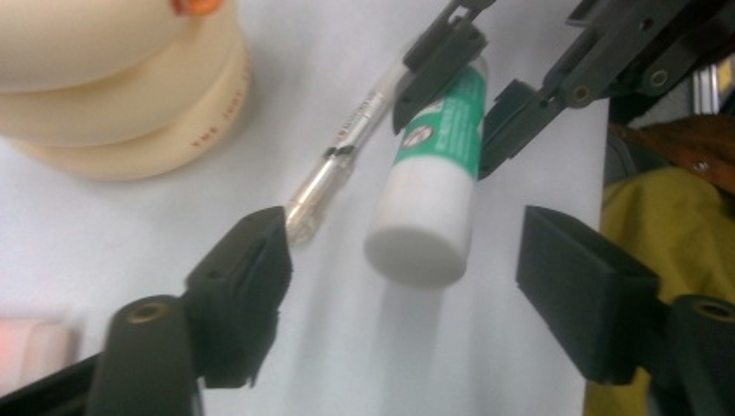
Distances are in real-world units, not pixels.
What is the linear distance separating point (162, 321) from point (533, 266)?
8.3 cm

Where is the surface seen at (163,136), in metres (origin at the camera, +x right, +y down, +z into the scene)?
(-0.077, -0.027, 0.141)

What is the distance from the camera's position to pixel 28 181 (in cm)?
15.8

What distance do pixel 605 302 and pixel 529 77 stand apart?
18.0 centimetres

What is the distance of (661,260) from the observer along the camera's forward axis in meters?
0.251

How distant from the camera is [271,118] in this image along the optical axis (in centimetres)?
18.4

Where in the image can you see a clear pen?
(342, 151)

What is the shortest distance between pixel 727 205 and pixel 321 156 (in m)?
0.317

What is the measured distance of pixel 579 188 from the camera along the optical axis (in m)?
0.200

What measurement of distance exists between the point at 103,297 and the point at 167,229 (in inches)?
1.40

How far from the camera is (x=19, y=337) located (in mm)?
132

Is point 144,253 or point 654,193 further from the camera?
point 654,193

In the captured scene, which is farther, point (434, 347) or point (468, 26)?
point (434, 347)

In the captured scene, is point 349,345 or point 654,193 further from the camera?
point 654,193

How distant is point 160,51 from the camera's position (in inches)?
4.32

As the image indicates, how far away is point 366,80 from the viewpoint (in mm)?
198

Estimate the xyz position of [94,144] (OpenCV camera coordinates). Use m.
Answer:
(-0.095, -0.022, 0.129)

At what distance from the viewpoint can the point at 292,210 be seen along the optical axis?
17.2 cm
